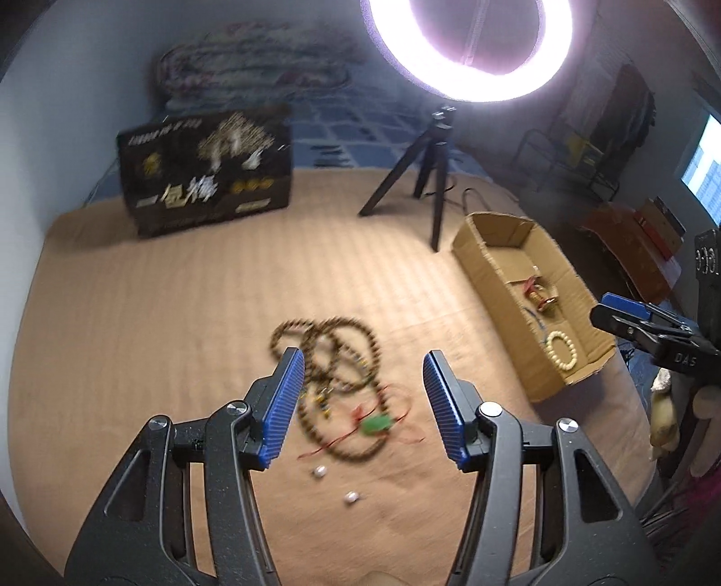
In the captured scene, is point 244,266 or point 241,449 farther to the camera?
point 244,266

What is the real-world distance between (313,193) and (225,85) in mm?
699

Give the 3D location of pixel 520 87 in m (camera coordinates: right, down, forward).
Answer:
(0.203, -0.253, 0.245)

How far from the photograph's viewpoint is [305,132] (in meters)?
0.62

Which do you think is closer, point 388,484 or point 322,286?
point 388,484

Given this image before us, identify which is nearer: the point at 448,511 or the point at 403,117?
the point at 448,511

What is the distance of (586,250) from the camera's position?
3.975ft

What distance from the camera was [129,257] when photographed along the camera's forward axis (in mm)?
272

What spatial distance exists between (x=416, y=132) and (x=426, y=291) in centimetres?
66.4

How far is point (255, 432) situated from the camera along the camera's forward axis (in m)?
0.07

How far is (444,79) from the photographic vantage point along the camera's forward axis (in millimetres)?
244

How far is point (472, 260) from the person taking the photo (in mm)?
341

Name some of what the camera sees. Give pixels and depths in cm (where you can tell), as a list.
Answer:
- cream bead bracelet (561, 352)
- brown wooden bead necklace (333, 355)
- black printed bag (203, 171): 28.4 cm
- black tripod (441, 157): 32.8 cm

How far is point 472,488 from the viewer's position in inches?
7.56

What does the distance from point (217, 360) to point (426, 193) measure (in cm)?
43.7

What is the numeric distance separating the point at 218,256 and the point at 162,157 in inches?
5.87

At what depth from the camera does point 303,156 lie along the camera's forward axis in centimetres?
52.4

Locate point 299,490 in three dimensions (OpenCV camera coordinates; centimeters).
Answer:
(-5.0, 16.5, 17.4)
